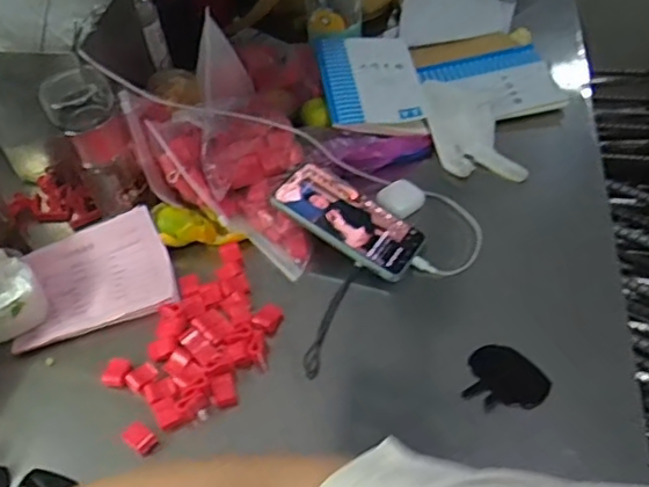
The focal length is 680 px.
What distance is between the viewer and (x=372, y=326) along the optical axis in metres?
1.105

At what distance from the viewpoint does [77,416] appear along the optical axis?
2.074ft

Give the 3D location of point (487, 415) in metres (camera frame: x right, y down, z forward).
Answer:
(0.145, 0.153, 0.602)

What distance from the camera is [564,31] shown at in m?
0.943

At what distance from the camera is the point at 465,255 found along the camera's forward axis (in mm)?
699

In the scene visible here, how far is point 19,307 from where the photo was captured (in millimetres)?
686

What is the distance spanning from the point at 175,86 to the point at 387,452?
1.879 ft

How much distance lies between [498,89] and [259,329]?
438 mm

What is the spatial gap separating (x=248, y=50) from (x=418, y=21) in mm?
369

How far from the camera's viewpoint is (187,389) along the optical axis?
0.627 meters

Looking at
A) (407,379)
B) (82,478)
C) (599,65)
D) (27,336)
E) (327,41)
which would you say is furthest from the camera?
(599,65)

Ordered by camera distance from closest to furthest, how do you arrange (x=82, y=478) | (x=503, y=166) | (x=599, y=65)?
1. (x=82, y=478)
2. (x=503, y=166)
3. (x=599, y=65)

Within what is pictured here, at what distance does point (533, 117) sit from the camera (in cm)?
86.7

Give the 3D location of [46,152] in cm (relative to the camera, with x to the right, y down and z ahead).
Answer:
(-33.8, -11.1, 82.5)

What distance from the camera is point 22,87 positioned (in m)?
0.730

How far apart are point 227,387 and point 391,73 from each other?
45.1 centimetres

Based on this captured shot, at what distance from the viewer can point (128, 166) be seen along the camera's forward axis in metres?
0.719

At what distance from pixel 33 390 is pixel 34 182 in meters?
0.296

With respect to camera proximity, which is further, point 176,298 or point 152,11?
point 152,11

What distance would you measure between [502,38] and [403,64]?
0.155m

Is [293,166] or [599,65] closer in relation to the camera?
[293,166]

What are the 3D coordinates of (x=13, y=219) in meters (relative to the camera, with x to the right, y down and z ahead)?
(-0.355, -0.027, 0.772)

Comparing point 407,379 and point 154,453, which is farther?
point 407,379
